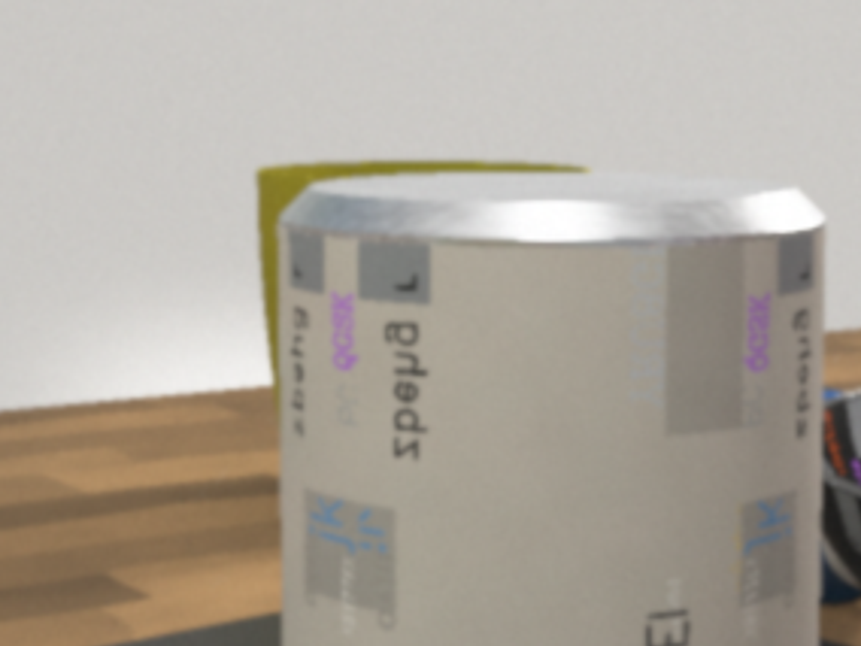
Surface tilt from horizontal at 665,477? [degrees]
90 degrees
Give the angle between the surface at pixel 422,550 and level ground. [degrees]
90 degrees
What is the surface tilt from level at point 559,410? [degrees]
90 degrees
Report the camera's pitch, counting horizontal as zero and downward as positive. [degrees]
7 degrees
